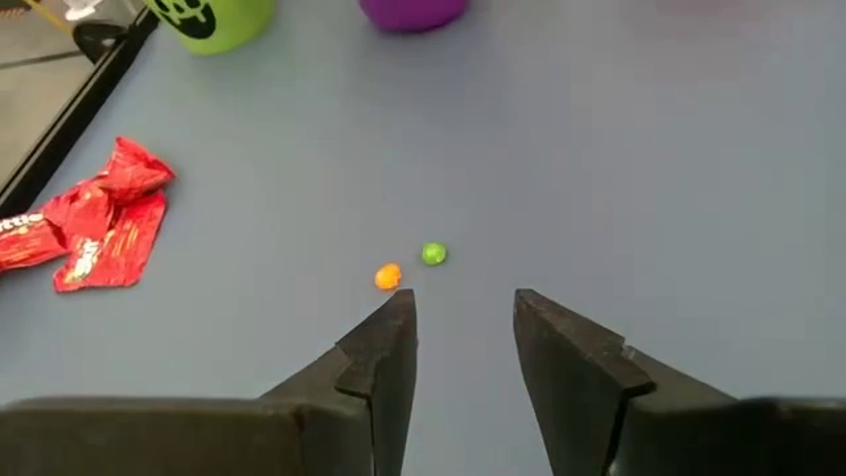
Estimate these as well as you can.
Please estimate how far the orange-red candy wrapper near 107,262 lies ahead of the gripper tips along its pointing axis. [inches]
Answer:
7.6 inches
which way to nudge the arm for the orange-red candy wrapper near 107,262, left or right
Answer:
left
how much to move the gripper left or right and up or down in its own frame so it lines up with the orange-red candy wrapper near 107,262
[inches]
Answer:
left 9.7 inches and down 2.6 inches
